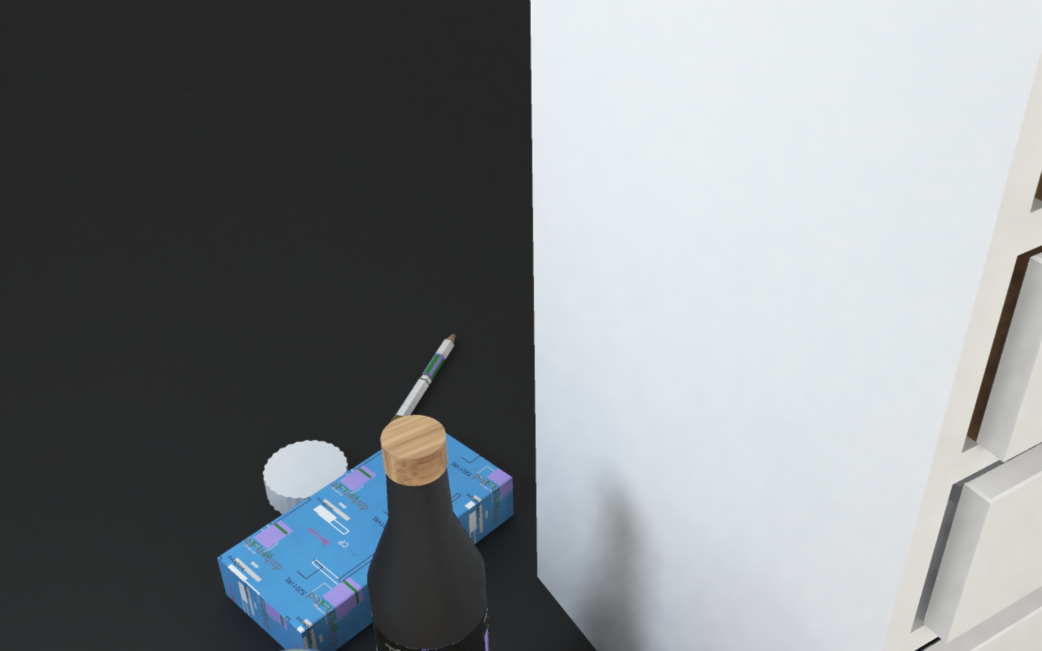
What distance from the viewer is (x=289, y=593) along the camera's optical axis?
28.18 inches

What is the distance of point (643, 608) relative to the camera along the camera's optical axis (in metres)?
0.644

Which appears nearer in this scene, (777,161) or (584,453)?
(777,161)

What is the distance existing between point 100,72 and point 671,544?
109.3 centimetres

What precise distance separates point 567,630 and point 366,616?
0.126m

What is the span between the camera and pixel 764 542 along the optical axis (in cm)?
51.3

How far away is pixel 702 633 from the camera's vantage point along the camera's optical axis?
592 mm

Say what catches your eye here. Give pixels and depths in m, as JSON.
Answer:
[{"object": "pencil", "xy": [426, 378], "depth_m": 0.922}, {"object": "bottle", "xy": [424, 551], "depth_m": 0.561}]

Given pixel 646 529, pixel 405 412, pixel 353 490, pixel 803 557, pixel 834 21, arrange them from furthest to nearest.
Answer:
1. pixel 405 412
2. pixel 353 490
3. pixel 646 529
4. pixel 803 557
5. pixel 834 21

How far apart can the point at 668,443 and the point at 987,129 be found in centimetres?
25.8

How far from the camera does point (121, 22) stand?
1539mm

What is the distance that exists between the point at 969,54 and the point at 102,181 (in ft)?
3.395

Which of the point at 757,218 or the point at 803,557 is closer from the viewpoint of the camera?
the point at 757,218

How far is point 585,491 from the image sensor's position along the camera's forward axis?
26.00 inches

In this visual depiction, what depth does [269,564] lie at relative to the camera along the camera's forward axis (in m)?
0.735

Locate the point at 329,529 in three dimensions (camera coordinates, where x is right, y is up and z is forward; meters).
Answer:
(-0.124, -0.132, 0.758)

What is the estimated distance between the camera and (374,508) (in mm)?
772

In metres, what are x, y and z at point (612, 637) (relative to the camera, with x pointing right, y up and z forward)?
(0.054, -0.185, 0.695)
